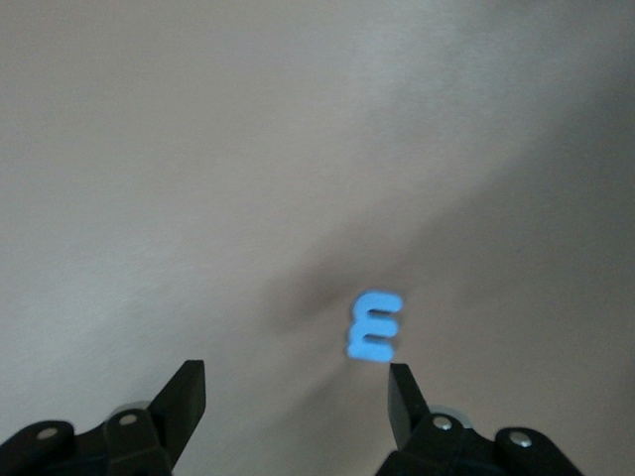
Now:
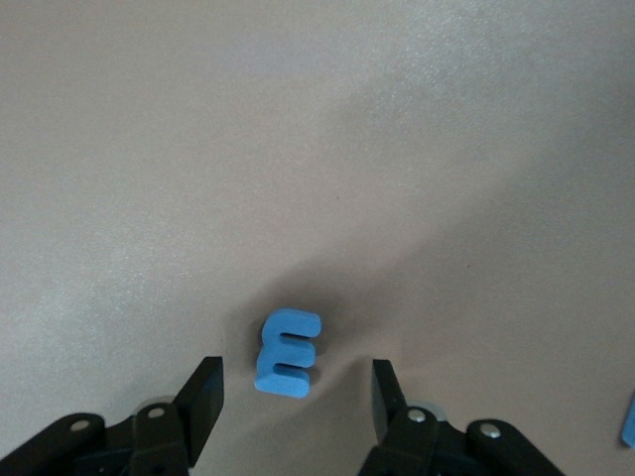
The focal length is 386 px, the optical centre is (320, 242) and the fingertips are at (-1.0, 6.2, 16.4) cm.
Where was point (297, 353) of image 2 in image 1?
[382, 325]
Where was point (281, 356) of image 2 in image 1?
[369, 328]
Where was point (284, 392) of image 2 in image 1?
[371, 357]
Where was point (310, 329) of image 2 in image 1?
[392, 306]
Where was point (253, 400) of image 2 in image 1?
[342, 367]
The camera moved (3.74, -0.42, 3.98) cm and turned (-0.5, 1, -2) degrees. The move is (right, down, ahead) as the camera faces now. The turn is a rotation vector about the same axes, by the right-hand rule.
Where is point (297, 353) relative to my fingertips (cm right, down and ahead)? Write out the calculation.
Same point in image 1: (382, 325)
Lens distortion: small
Corrected for the turn = (382, 325) rotated by (0.5, -1, 2) degrees = (372, 323)
Shift in x = 372 - 297 = 75 px
Pixels from centre = 372 - 320 = 52 px
Depth = (focal length * move right - pixels from centre * move ahead) / shift = (386 * 3.74 - 52 * 3.98) / 75 = (1443.64 - 206.96) / 75 = 1236.68 / 75 = 16.5 cm
Right of the camera = (x - centre x) * depth / focal length = (297 - 320) * 16.5 / 386 = -1.0 cm
Down from the camera = (y - centre y) * depth / focal length = (353 - 242) * 16.5 / 386 = 4.7 cm
Offset = (right, down, depth) - fingertips = (-1.0, 4.7, 16.5) - (-1.0, 6.2, 16.4) = (0.0, -1.5, 0.1) cm
Would closing now pinch that exact spot? maybe
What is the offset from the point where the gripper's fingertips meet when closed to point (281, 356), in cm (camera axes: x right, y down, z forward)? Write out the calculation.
Same point in image 1: (369, 328)
Lens distortion: small
Corrected for the turn = (369, 328) rotated by (0.5, -1, 2) degrees = (359, 326)
Shift in x = 359 - 281 = 78 px
Pixels from centre = 359 - 320 = 39 px
Depth = (focal length * move right - pixels from centre * move ahead) / shift = (386 * 3.74 - 39 * 3.98) / 78 = (1443.64 - 155.22) / 78 = 1288.42 / 78 = 16.5 cm
Right of the camera = (x - centre x) * depth / focal length = (281 - 320) * 16.5 / 386 = -1.7 cm
Down from the camera = (y - centre y) * depth / focal length = (356 - 242) * 16.5 / 386 = 4.9 cm
Offset = (right, down, depth) - fingertips = (-1.7, 4.9, 16.5) - (-1.0, 6.2, 16.4) = (-0.7, -1.3, 0.1) cm
Would closing now pinch that exact spot? maybe
